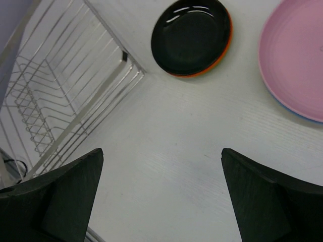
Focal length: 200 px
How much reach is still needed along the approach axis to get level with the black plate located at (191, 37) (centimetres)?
28.3 centimeters.
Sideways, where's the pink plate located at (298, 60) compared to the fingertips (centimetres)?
Right 19.7 centimeters.
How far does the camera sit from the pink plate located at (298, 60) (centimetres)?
28.3 centimeters.
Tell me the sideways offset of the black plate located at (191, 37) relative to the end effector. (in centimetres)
Right 5.5 centimeters.
